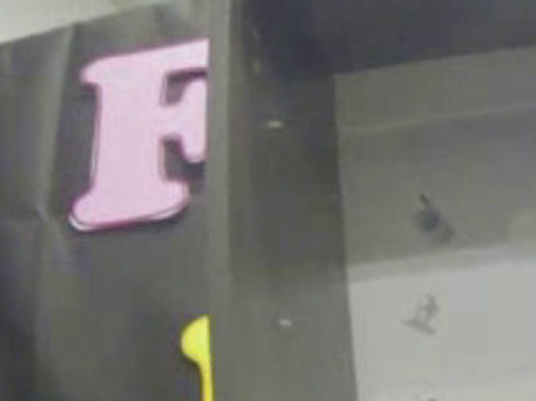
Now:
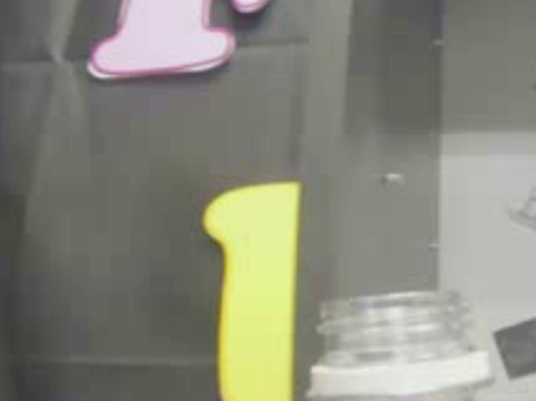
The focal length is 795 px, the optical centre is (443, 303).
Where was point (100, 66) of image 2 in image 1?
[79, 218]
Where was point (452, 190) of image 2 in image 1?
[358, 310]
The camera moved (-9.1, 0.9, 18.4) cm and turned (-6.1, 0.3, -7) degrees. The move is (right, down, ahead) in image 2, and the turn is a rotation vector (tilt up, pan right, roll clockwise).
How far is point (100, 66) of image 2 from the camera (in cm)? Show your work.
In image 1: (79, 218)
Lens distortion: too large to triangulate
Depth ~ 93.3 cm
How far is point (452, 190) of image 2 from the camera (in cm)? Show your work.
In image 1: (358, 310)
Lens distortion: too large to triangulate
Depth ~ 60.2 cm
